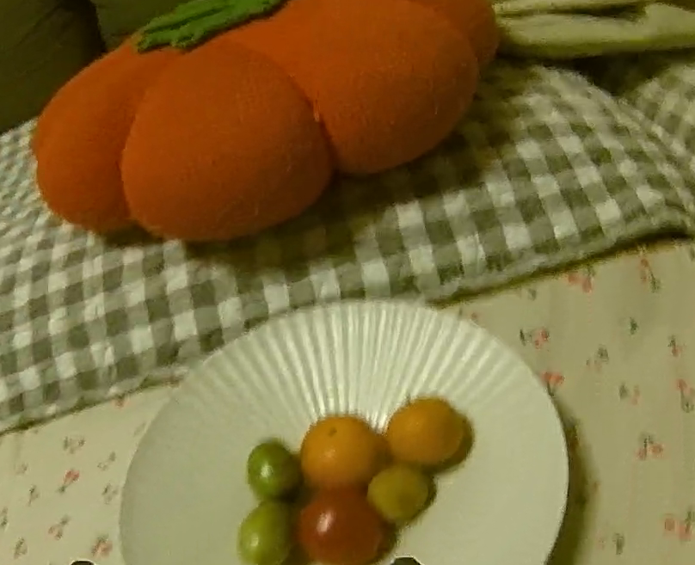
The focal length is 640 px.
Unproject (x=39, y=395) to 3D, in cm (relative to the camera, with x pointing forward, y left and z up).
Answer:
(40.6, 21.4, -7.3)

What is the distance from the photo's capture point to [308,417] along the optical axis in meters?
0.339

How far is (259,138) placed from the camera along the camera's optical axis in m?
0.358

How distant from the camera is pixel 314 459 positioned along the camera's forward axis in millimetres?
296

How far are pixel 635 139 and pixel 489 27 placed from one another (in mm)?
126

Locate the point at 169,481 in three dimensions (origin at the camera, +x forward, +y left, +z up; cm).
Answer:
(30.6, 9.0, -10.0)

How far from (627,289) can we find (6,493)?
1.384ft

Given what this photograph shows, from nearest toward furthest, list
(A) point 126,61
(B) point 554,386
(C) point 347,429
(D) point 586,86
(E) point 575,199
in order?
(C) point 347,429 → (B) point 554,386 → (E) point 575,199 → (A) point 126,61 → (D) point 586,86

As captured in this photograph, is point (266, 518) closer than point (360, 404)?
Yes

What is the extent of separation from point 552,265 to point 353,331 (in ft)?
0.417

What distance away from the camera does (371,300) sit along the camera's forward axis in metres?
0.389

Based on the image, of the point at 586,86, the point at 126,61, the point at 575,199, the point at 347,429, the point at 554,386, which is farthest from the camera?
the point at 586,86

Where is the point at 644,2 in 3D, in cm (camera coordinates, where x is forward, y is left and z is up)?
(45.8, -24.9, 24.2)

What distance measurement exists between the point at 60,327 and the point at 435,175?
27.4cm

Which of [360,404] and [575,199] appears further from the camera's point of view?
[575,199]

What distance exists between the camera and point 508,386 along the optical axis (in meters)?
0.300

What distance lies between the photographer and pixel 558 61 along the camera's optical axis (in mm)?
533

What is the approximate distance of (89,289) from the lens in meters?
0.422

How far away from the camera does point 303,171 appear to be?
1.210ft

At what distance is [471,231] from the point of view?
0.391m

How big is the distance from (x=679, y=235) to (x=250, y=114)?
26.8cm

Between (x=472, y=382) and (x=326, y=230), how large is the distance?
0.492ft

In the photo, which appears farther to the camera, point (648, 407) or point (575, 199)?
point (575, 199)
